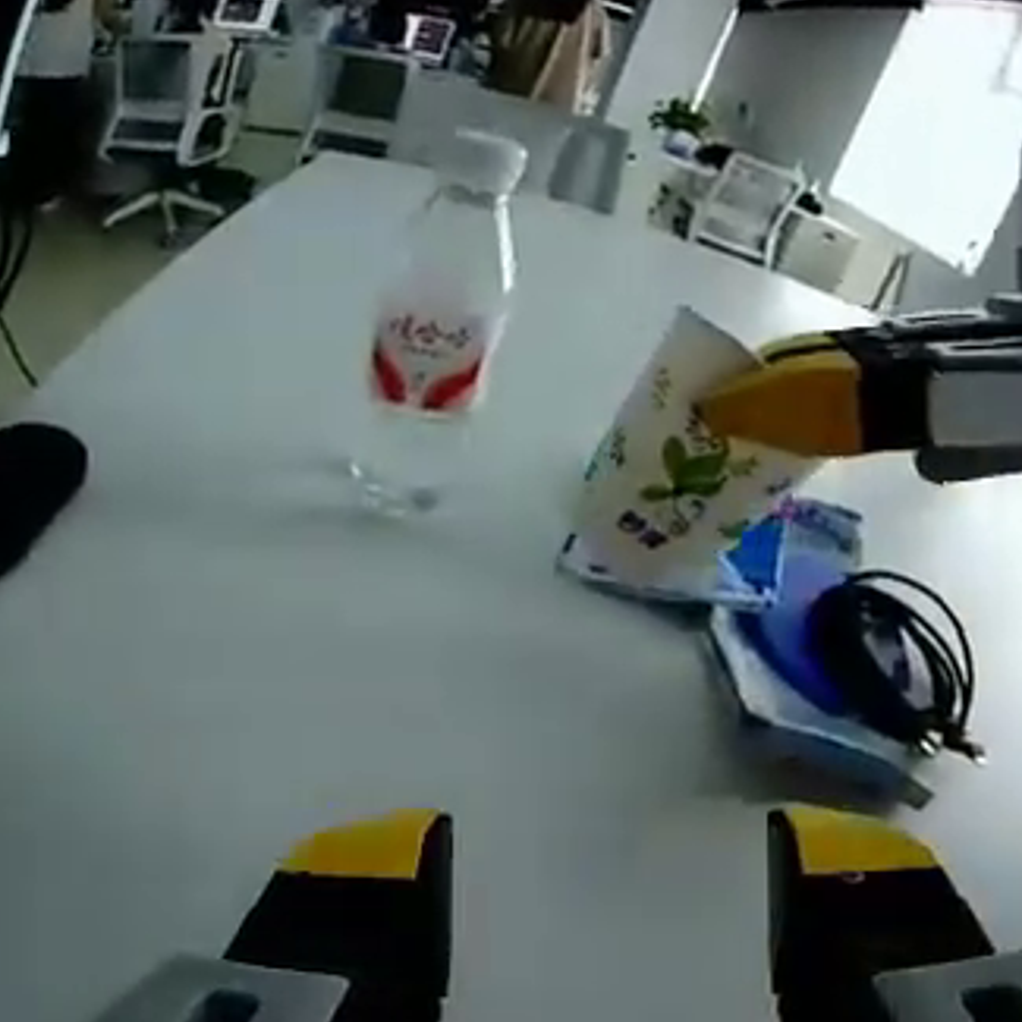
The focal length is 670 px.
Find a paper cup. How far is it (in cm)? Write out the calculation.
Position in the image: (671, 492)
Opposite edges: (618, 421), (765, 512)
Size in pixels = sqrt((765 - 618)^2 + (512 - 421)^2) = 173 px
Actual size: about 5.5 cm
Depth = focal length * actual size / size in pixels = 670 * 5.5 / 173 = 21.3 cm
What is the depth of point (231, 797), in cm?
17.2
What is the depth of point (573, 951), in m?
0.175
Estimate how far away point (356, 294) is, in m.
0.479
